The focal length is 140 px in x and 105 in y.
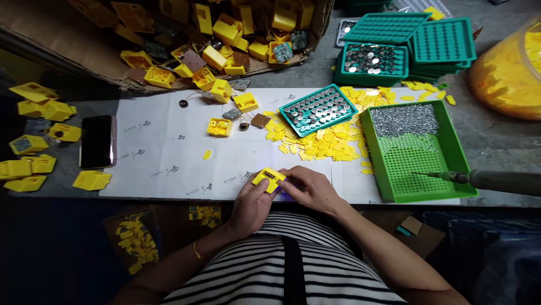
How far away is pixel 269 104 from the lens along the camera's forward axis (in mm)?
315

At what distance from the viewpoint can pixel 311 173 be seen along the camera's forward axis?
0.751ft

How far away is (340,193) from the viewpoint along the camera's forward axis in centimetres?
28.3

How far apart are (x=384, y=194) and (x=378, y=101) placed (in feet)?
0.85

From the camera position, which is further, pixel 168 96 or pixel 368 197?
pixel 168 96

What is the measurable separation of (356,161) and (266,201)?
21.6cm

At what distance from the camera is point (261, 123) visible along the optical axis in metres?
0.30

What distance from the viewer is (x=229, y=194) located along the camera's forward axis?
11.48 inches

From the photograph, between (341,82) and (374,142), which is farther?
(341,82)

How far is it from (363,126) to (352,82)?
0.13 m

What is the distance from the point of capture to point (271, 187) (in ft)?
0.77

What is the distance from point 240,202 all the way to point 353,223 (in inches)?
7.14

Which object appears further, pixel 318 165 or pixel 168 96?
pixel 168 96

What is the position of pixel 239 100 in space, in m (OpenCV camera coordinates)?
(-0.075, -0.150, 0.298)

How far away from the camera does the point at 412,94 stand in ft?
1.00

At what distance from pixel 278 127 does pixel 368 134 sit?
0.612 feet

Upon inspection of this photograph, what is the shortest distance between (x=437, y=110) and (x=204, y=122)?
0.49 m

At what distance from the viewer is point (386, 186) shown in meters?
0.26

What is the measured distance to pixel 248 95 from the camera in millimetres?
299

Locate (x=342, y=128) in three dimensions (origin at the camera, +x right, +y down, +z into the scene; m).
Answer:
(0.148, -0.068, 0.294)

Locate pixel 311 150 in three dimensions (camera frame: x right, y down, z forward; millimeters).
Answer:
(79, -6, 291)
